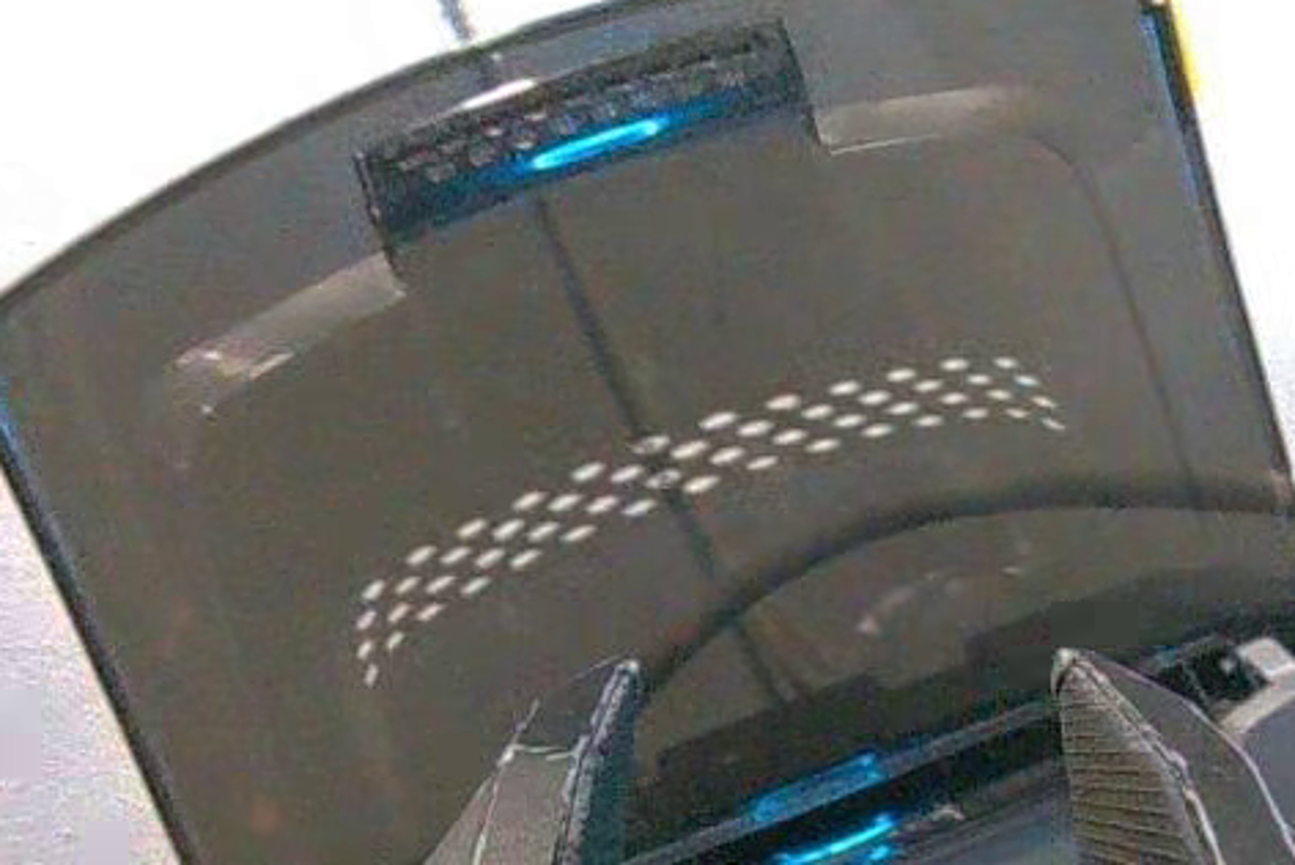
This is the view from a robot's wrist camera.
For my lab report, what is the width of the lid?
Answer: 264 mm
From where this photo was taken, how far away is the lid?
Answer: 371 mm
Along its longest axis, how long is the lid?
Answer: 408 mm
